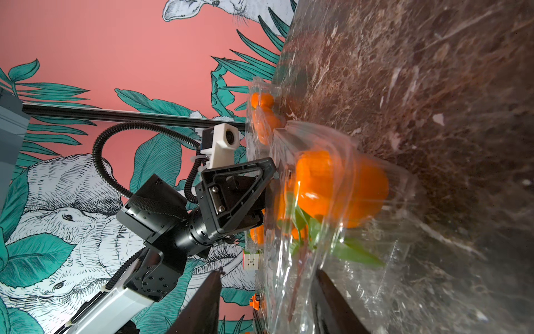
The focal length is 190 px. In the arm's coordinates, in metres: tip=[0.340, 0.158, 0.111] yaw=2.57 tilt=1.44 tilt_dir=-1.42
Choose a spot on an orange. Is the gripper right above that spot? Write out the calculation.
Orange: pixel (267, 100)
Spot straight below the gripper: (431, 275)
Offset right in the picture ≈ -0.267 m
Offset up in the picture ≈ 0.344 m
Picture right, in the arm's axes = (cos(yaw), sin(yaw)) = (cos(2.57), sin(2.57)) = (-0.841, 0.541)
Picture up, in the arm's axes = (-sin(yaw), cos(yaw)) = (-0.541, -0.841)
Move = offset right × picture right + offset up × picture up = -0.267 × (-0.841, 0.541) + 0.344 × (-0.541, -0.841) = (0.038, -0.434) m
Goal = tip + move = (0.340, 0.158) + (0.038, -0.434) = (0.378, -0.276) m
Length of the move = √(0.038² + (-0.434)²) = 0.436 m
Lined up (within 0.02 m)? 0.436 ≥ 0.02, so no
